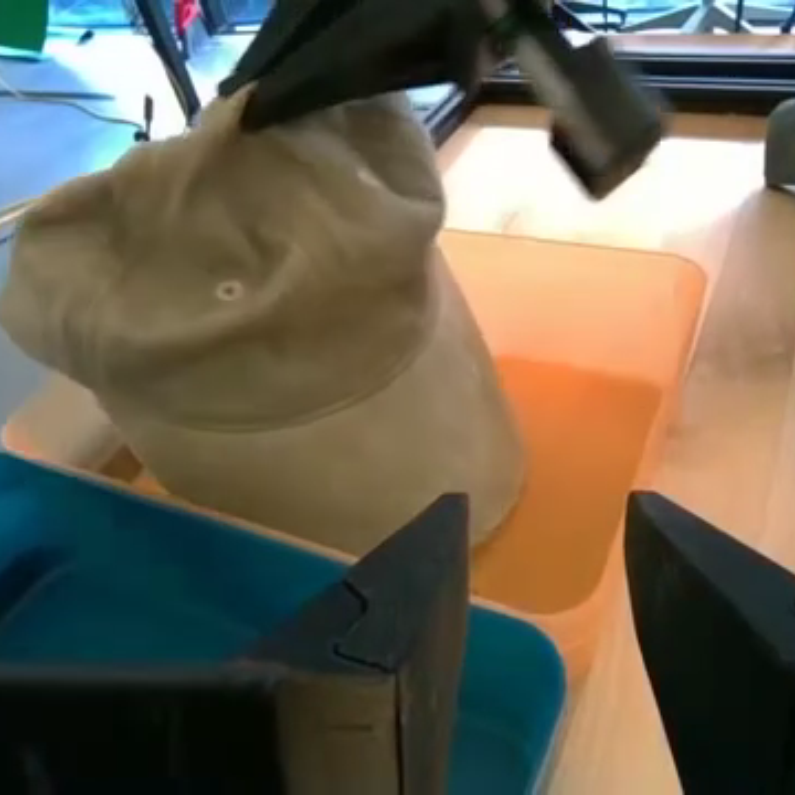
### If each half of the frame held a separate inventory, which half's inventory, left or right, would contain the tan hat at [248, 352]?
Left

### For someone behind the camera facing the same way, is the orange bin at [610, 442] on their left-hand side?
No

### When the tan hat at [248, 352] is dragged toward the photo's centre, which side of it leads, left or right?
Right

